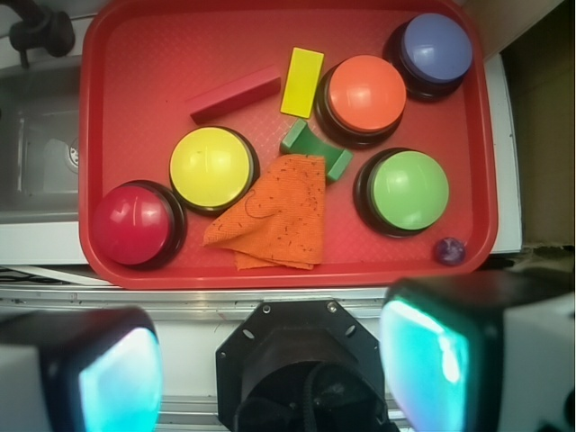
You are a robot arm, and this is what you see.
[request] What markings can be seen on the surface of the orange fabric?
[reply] Small dark specks
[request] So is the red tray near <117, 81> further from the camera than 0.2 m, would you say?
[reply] yes
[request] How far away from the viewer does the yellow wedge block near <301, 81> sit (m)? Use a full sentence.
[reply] Looking through the camera, the yellow wedge block near <301, 81> is about 0.280 m away.
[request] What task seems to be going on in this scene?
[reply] Handling or sorting items on a tray
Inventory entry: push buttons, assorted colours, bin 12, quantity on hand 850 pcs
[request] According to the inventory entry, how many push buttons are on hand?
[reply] There are 850 pcs on hand.
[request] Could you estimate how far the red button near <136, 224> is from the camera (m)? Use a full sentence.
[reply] From the viewpoint of this photo, the red button near <136, 224> is 0.255 m away.
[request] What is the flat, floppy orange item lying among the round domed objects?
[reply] It is a folded piece of orange cloth.
